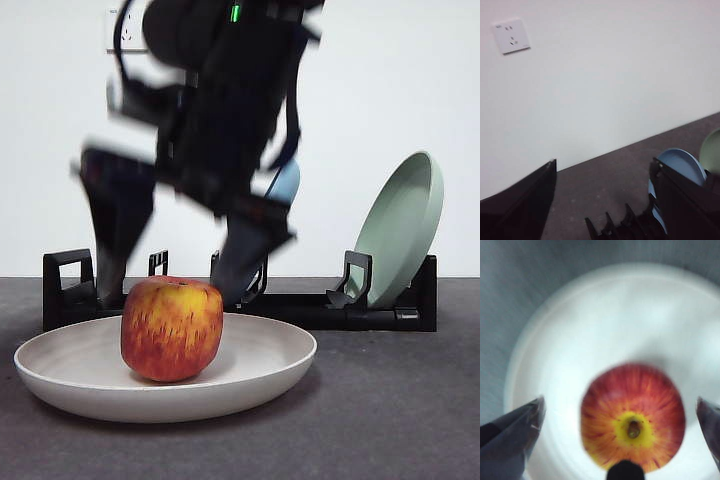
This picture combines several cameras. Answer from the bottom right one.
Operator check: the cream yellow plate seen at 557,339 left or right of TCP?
I'd say left.
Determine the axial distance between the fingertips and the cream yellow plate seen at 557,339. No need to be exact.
7 centimeters more.
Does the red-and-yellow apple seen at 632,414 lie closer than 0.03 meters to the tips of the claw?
Yes.
